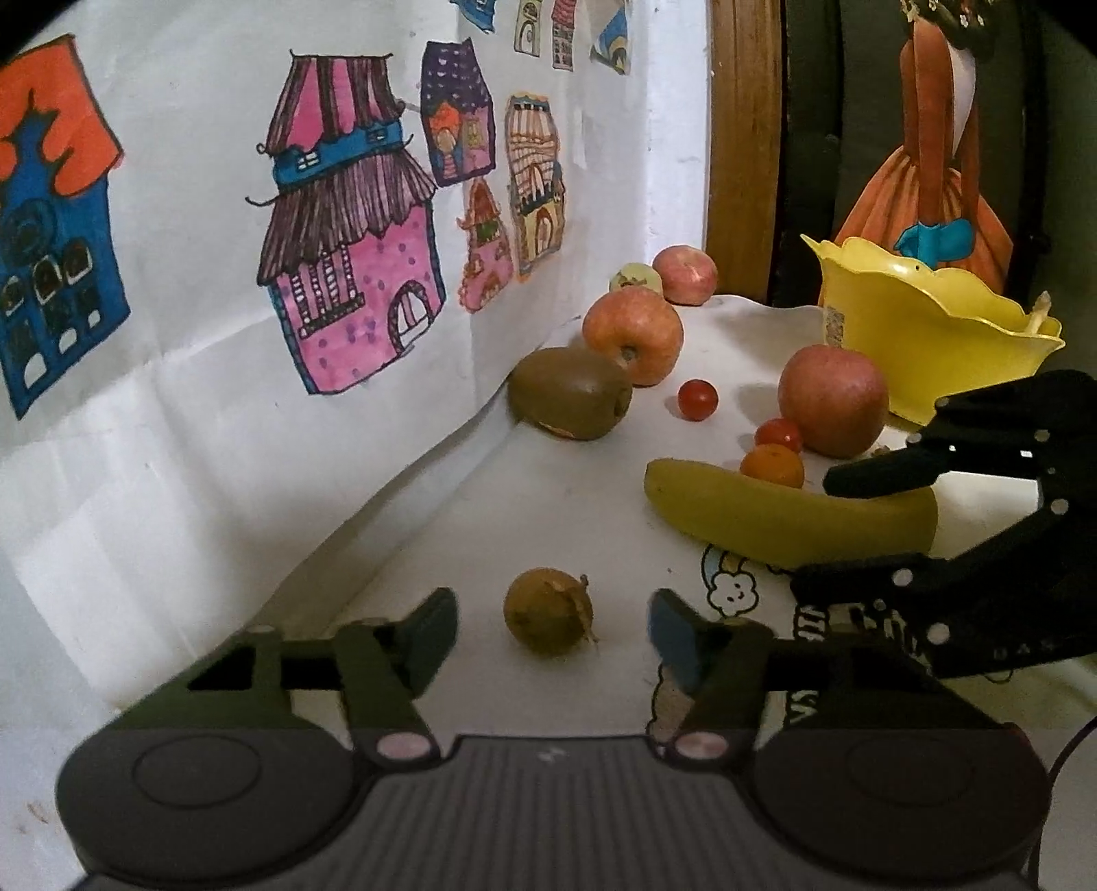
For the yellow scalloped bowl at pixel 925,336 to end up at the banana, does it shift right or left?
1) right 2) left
2

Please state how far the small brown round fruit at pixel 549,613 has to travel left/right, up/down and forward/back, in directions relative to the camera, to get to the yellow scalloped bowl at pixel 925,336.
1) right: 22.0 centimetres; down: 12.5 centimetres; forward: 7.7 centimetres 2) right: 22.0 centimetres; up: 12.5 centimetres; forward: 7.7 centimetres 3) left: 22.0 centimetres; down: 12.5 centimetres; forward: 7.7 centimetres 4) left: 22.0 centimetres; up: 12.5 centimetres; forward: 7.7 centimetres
2

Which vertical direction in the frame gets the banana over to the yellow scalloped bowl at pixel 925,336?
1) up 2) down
1

